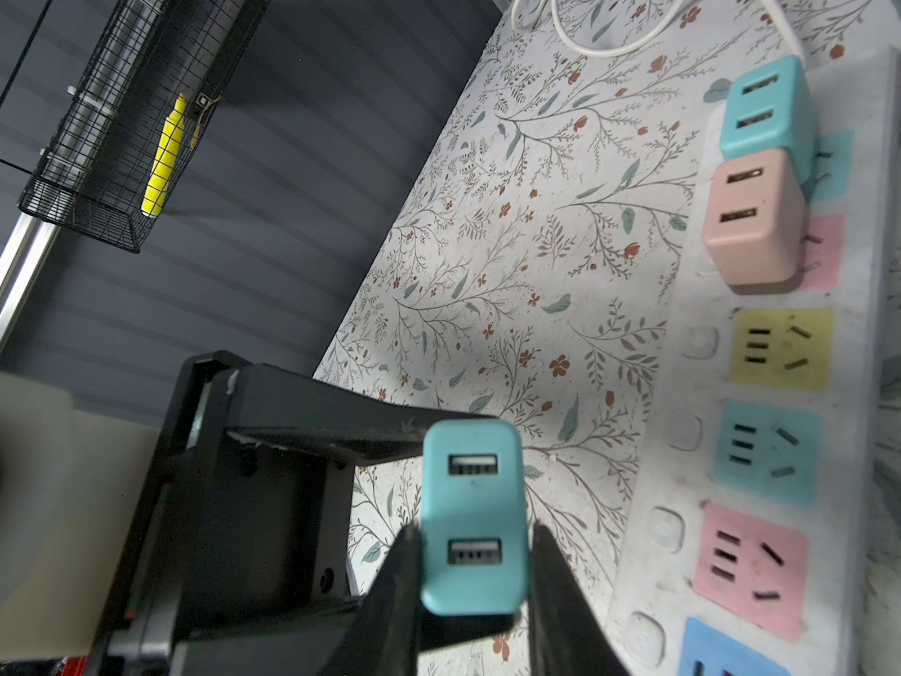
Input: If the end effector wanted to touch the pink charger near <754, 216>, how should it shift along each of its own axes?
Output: Right by 0.111 m, up by 0.058 m and forward by 0.088 m.
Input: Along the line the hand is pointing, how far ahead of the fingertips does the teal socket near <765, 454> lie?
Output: 0.053 m.
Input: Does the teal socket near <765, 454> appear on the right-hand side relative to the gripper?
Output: Yes.
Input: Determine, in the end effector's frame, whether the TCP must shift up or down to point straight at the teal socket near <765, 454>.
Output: Down.
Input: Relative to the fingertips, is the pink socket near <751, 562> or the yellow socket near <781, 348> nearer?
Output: The pink socket.
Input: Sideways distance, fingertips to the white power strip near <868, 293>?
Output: Right by 0.155 m.
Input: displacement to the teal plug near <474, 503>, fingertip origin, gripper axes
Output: Right by 0.001 m, up by 0.013 m and forward by 0.001 m.
